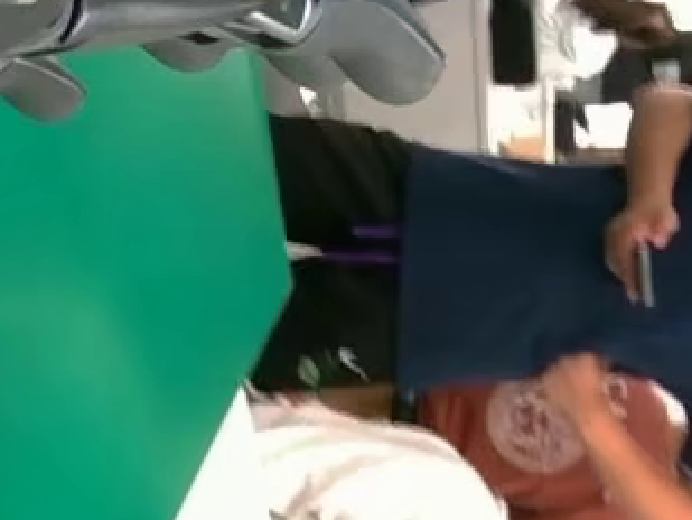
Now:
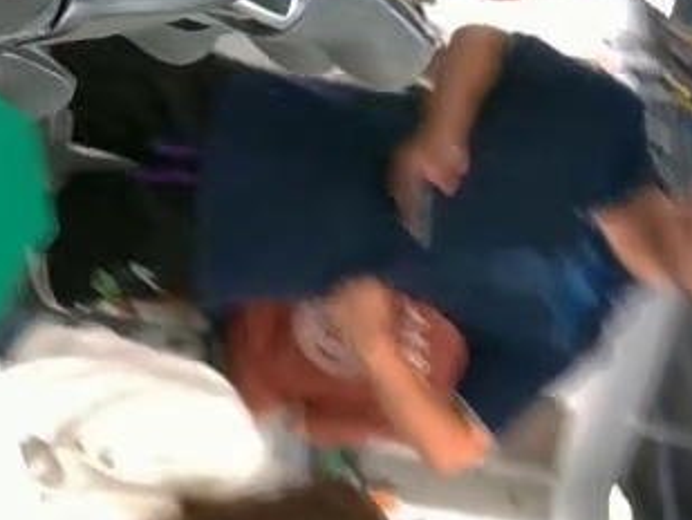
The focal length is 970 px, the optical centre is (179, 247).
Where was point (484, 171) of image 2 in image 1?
out of view
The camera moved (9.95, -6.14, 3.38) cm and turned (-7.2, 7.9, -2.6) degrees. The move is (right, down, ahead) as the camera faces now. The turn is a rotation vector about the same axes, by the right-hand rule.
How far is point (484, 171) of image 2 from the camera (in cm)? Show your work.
Match in image 1: out of view, so can't triangulate
Estimated depth ≈ 136.4 cm
